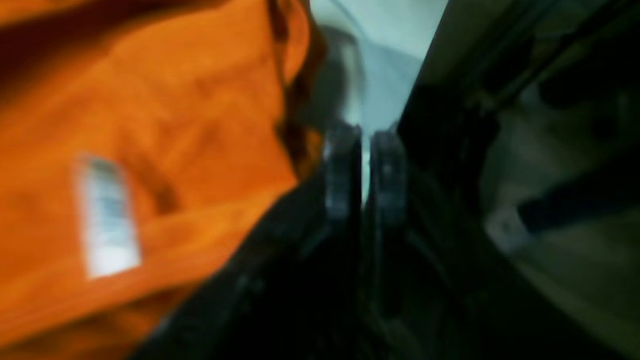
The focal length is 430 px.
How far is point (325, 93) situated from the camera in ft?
0.84

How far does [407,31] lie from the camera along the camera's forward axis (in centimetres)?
29.2

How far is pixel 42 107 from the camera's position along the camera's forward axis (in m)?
0.19

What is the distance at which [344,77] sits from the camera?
0.866 feet

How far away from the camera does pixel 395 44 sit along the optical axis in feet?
0.94

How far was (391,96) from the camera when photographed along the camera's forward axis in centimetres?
26.8

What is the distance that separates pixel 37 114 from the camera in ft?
0.62

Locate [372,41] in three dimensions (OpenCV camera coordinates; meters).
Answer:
(0.035, -0.090, 0.281)

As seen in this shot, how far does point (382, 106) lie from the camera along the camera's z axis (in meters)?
0.26

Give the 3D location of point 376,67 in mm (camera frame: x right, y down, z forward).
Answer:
(37, -71, 273)

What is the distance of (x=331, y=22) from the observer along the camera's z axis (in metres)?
0.28
